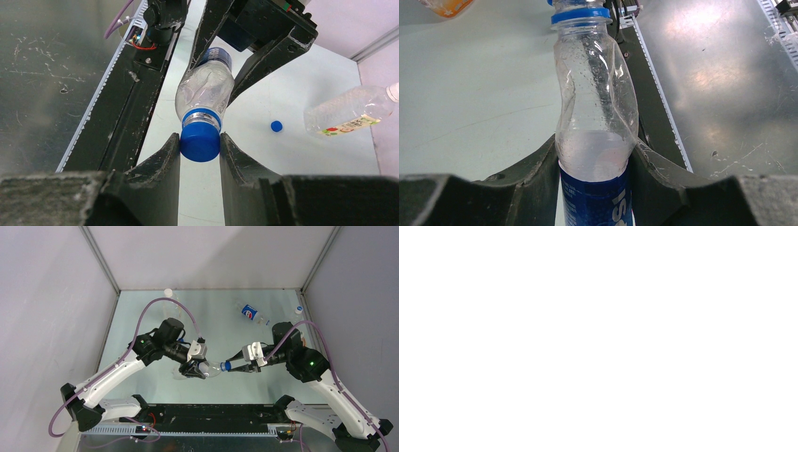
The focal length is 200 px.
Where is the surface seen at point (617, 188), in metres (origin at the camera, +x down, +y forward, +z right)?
(0.038, 0.103, 0.009)

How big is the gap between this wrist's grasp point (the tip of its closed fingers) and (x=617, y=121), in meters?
0.054

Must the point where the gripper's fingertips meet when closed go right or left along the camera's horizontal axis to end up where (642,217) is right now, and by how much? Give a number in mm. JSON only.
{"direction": "right", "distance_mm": 23}

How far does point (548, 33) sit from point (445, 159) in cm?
32.3

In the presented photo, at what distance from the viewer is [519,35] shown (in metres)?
0.445

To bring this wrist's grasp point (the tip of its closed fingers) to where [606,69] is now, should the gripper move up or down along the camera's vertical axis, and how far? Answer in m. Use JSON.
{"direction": "up", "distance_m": 0.039}

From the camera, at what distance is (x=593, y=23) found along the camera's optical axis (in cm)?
9.7

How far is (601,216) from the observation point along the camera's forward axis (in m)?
0.103

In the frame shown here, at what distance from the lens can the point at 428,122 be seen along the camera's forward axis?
38.0 cm

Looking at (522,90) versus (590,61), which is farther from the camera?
(522,90)

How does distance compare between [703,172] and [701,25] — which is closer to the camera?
[703,172]

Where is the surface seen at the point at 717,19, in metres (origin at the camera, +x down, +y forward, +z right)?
(-0.232, 0.495, 0.289)

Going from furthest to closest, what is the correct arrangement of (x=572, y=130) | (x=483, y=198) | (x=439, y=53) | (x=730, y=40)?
1. (x=730, y=40)
2. (x=439, y=53)
3. (x=572, y=130)
4. (x=483, y=198)

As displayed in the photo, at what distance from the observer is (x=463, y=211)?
0.043 metres

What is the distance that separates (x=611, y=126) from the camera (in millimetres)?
96

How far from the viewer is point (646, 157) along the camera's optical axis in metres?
0.096

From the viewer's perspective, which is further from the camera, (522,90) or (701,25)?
(701,25)

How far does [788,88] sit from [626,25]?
0.396 meters

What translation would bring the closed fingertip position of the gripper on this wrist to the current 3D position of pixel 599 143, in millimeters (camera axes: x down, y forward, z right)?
(-3, -54, 2)

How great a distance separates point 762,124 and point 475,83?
0.606 meters

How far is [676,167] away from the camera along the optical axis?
0.086 m

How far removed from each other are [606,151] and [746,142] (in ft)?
1.439

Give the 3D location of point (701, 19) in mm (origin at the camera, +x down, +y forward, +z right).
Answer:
(-230, 492, 249)

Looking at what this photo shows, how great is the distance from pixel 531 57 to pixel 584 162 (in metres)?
0.390

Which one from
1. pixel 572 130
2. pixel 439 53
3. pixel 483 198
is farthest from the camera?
pixel 439 53

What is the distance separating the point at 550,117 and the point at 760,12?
1.912 feet

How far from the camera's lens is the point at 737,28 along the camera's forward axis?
492 millimetres
